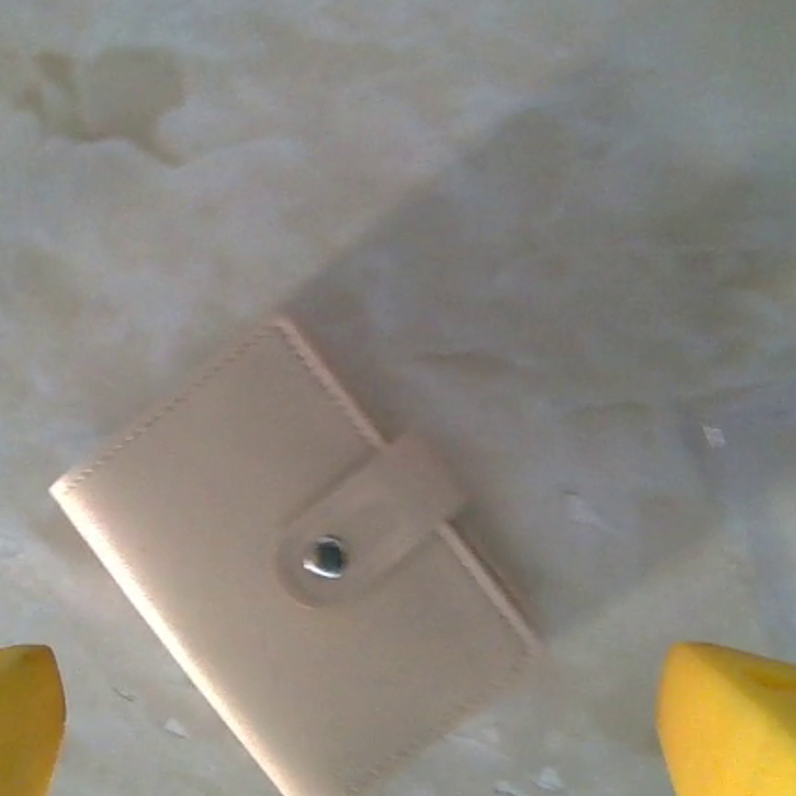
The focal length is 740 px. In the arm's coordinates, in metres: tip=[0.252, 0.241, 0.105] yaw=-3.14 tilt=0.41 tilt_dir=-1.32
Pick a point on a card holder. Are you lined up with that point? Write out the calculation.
Card holder: pixel (284, 541)
Spot straight below the gripper: (393, 535)
Offset right in the image ≈ -0.024 m
Offset up in the image ≈ 0.000 m
Image right, in the arm's axes = (cos(yaw), sin(yaw)) = (cos(-3.14), sin(-3.14)) = (-1.000, -0.002)
Image up, in the arm's axes = (-sin(yaw), cos(yaw)) = (0.002, -1.000)
Move = offset right × image right + offset up × image up = -0.024 × (-1.000, -0.002) + 0.000 × (0.002, -1.000) = (0.024, 0.000) m
New position = tip + move = (0.252, 0.241) + (0.024, 0.000) = (0.276, 0.241) m
Distance to move = √(0.024² + 0.000²) = 0.024 m
Lined up (within 0.02 m)? 0.024 ≥ 0.02, so no
